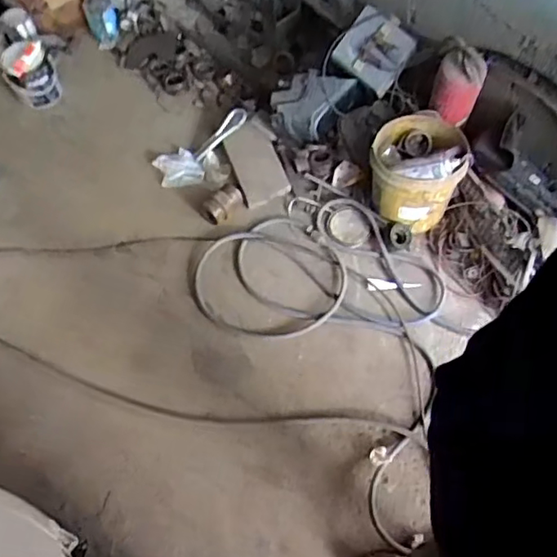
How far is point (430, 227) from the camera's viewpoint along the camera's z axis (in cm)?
183.3

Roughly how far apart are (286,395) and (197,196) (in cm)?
75.7

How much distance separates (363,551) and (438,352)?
0.56 metres

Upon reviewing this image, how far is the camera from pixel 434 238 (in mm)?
1832

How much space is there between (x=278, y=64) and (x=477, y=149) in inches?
33.65

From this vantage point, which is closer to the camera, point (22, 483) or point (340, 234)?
point (22, 483)

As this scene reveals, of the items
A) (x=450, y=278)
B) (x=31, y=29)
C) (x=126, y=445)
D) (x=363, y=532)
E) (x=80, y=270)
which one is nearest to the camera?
(x=363, y=532)

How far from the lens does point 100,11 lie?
243.0 centimetres

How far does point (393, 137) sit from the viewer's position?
172.4 centimetres

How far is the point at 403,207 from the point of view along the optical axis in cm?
171.8

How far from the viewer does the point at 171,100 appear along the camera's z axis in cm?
222.4

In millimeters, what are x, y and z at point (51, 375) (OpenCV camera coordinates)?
(-630, 269, 1673)

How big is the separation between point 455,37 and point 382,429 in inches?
44.94

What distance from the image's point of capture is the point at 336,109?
1.88m

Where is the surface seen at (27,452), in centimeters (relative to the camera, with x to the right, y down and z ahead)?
(-65.9, 45.8, 157.8)

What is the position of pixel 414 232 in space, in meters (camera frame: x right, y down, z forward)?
(0.424, -0.144, 1.840)

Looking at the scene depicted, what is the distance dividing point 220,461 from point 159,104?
134.8 centimetres

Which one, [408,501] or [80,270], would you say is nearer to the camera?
[408,501]

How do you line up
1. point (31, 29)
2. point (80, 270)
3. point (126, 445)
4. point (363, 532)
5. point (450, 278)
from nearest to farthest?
point (363, 532), point (126, 445), point (450, 278), point (80, 270), point (31, 29)

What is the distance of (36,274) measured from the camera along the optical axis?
1990mm

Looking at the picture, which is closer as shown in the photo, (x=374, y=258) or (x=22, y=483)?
(x=22, y=483)

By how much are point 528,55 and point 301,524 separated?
4.575ft

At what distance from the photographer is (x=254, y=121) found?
207.1 cm
